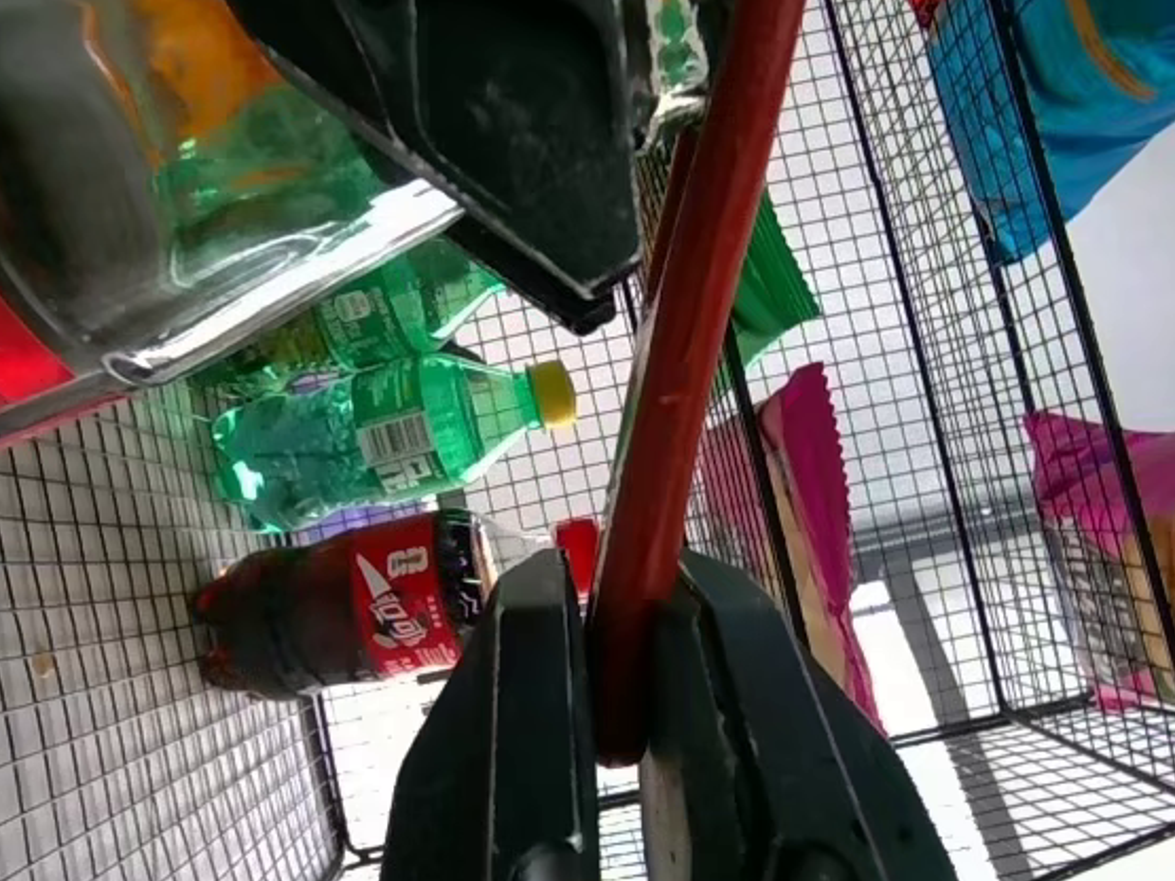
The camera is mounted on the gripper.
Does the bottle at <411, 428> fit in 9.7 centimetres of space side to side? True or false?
True
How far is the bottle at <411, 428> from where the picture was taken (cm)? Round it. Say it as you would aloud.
Thirty-five centimetres
